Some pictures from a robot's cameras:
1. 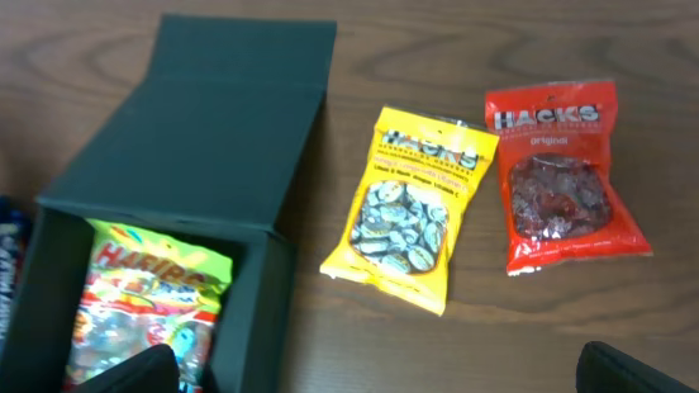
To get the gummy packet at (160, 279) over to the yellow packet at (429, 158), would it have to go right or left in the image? Right
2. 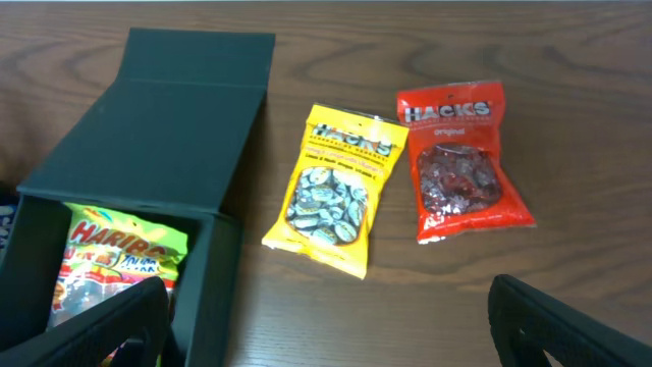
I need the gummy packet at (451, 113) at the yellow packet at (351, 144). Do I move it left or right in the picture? Left
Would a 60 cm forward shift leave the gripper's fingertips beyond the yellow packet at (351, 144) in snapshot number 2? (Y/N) Y
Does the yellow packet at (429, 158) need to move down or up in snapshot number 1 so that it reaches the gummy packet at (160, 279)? Down
